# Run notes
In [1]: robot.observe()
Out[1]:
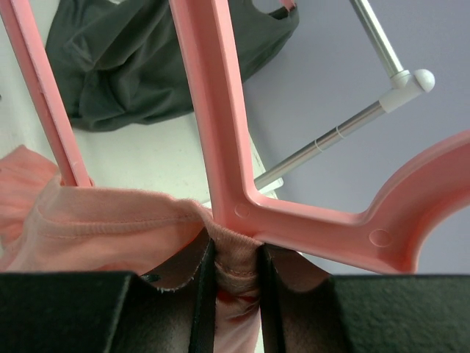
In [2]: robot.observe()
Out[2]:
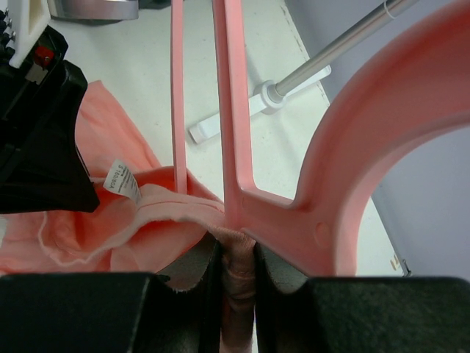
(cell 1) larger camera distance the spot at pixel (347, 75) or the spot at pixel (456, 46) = The spot at pixel (347, 75)
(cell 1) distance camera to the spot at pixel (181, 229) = 14.1 cm
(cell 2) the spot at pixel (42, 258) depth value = 30.3 cm
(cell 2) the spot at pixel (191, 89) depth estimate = 46.7 cm
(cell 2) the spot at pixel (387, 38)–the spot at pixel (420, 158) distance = 24.7 cm
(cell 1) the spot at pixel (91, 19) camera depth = 56.0 cm
